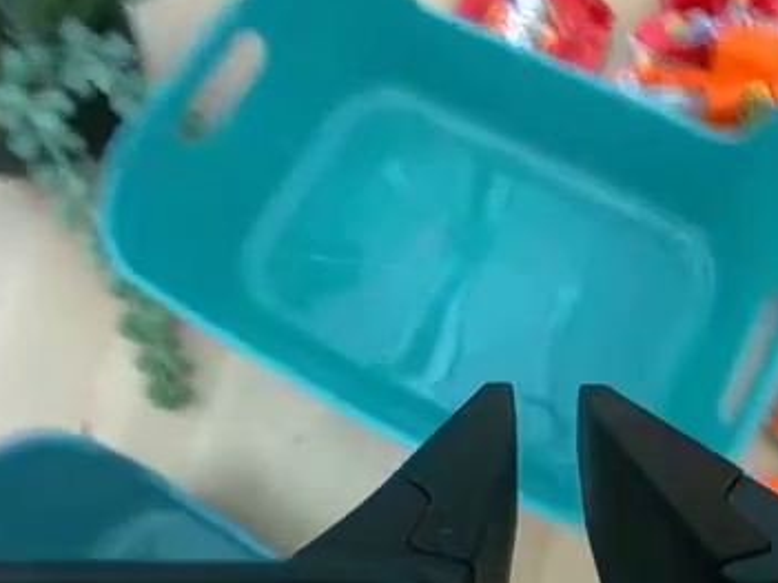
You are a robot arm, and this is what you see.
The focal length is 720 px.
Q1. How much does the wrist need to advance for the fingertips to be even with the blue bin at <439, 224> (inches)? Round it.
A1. 7 inches

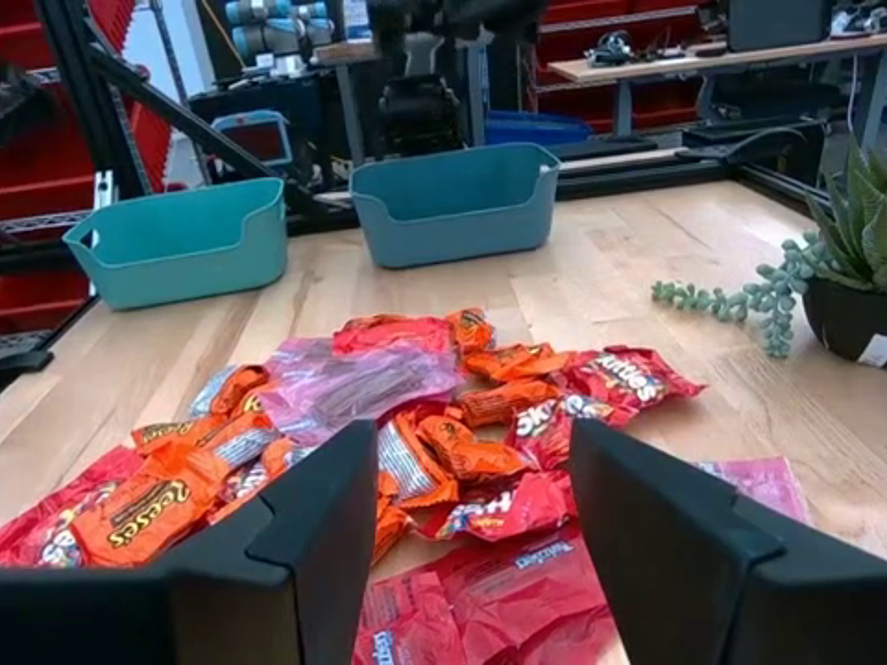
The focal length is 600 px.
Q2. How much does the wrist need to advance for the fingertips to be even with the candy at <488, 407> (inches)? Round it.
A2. 8 inches

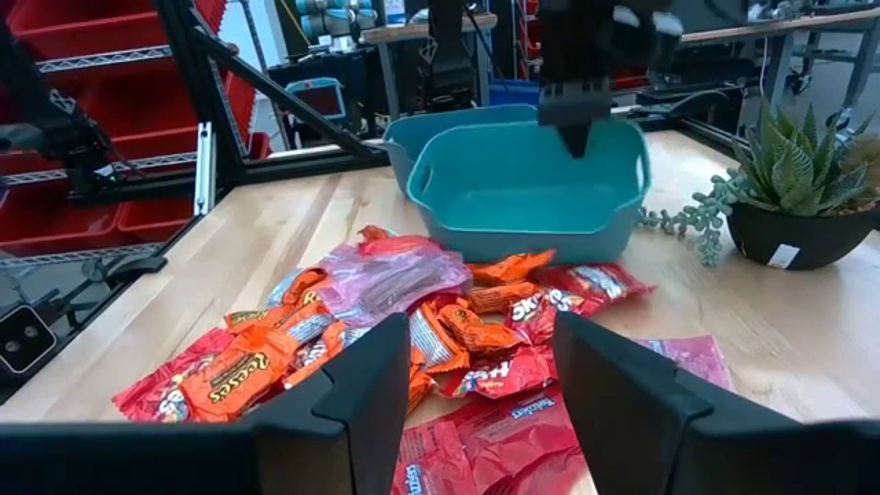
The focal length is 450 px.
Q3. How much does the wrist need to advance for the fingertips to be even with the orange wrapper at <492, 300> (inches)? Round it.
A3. 8 inches

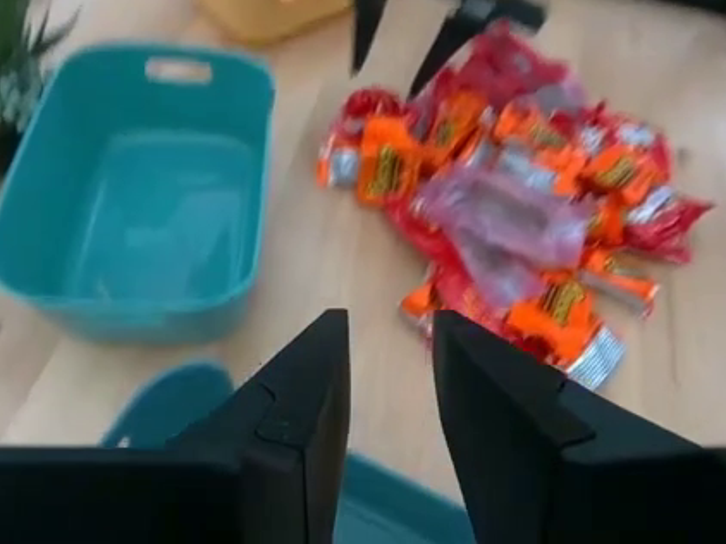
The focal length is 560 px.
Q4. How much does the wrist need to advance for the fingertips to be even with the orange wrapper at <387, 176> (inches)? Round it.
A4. 13 inches

